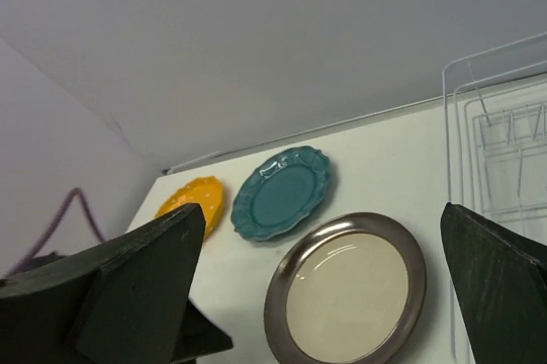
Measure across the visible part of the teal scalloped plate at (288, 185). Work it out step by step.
True size: about 20.0 cm
Edge pixels: (239, 234), (321, 153)
Apparent size = sqrt((321 - 239)^2 + (234 - 153)^2) = 115 px
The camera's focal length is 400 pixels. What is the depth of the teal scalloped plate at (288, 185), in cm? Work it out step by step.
Distance from the camera = focal length * true size / apparent size = 400 * 20.0 / 115 = 69.6 cm
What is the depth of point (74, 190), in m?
0.877
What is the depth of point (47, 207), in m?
0.824
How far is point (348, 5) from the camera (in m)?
0.610
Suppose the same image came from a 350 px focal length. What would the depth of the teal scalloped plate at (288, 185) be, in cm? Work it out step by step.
Distance from the camera = focal length * true size / apparent size = 350 * 20.0 / 115 = 60.9 cm
